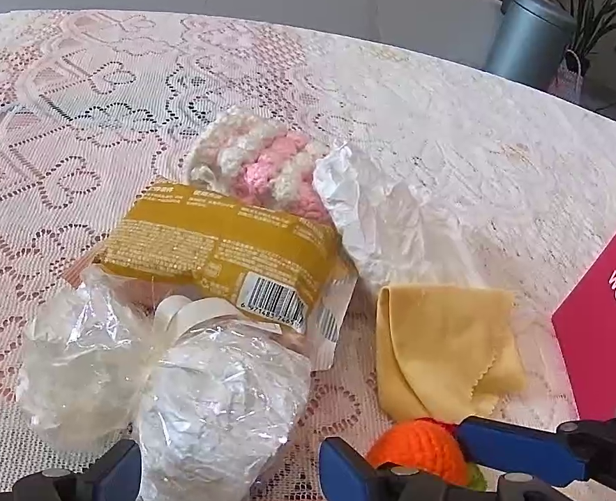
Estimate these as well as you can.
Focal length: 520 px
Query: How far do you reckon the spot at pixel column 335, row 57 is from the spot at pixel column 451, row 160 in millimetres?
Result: 177 mm
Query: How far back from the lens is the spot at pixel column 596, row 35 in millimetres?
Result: 1749 mm
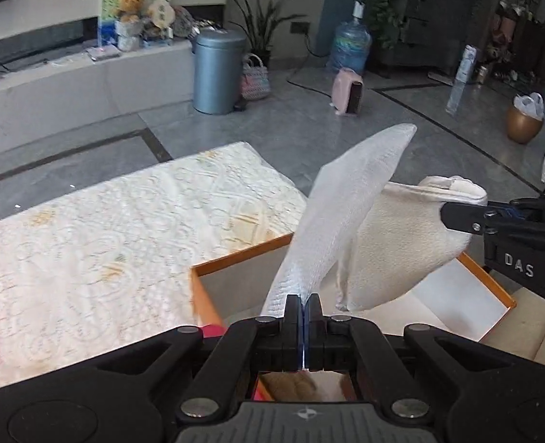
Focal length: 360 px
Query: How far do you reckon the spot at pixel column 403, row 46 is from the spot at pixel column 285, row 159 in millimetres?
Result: 1695 mm
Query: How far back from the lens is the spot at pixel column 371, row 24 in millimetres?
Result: 2318 mm
